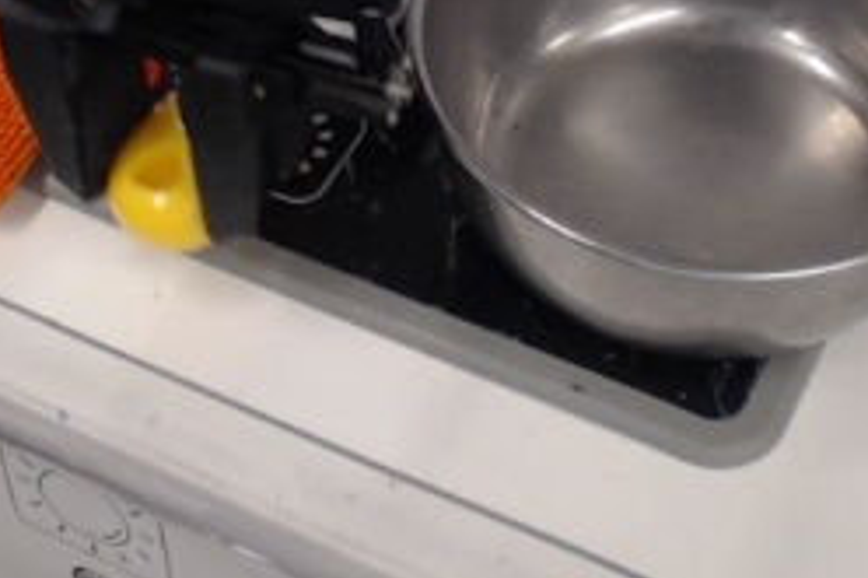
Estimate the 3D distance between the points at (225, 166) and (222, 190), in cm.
0.8
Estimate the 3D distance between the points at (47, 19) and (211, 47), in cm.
3.5
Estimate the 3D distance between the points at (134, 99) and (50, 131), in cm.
2.5
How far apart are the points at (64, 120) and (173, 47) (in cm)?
3.0
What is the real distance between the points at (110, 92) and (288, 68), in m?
0.055
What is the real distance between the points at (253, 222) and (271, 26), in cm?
4.7
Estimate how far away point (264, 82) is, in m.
0.386
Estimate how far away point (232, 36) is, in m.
0.384
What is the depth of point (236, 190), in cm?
40.2
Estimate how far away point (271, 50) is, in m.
0.385
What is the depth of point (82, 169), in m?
0.422
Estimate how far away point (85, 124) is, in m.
0.419
